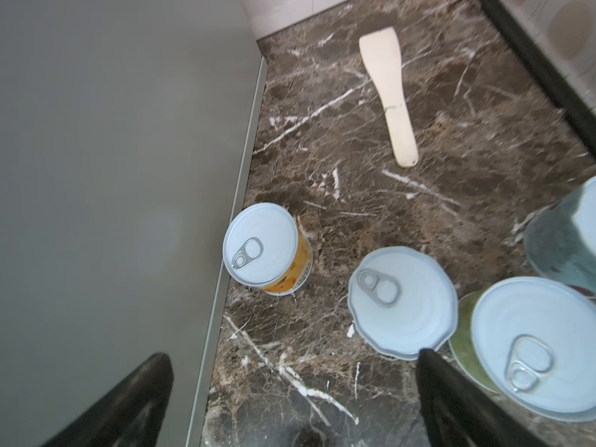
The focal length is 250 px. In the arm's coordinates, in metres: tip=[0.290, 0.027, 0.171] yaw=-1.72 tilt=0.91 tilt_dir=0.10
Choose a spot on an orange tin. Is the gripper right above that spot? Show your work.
Orange tin: at (265, 248)
Where the gripper would land: (343, 347)
Offset right in the image ~ -0.059 m
Offset up in the image ~ 0.080 m
Image right, in the arm's axes = (cos(yaw), sin(yaw)) = (cos(-1.72), sin(-1.72)) = (-0.149, -0.989)
Image up, in the arm's axes = (-sin(yaw), cos(yaw)) = (0.989, -0.149)
Move = offset right * image right + offset up * image up = -0.059 * (-0.149, -0.989) + 0.080 * (0.989, -0.149) = (0.088, 0.046) m
New position = tip + move = (0.290, 0.027) + (0.088, 0.046) = (0.378, 0.073) m
Distance to move = sqrt(0.088**2 + 0.046**2) = 0.099 m
Lined up (within 0.02 m)? 0.099 >= 0.02, so no
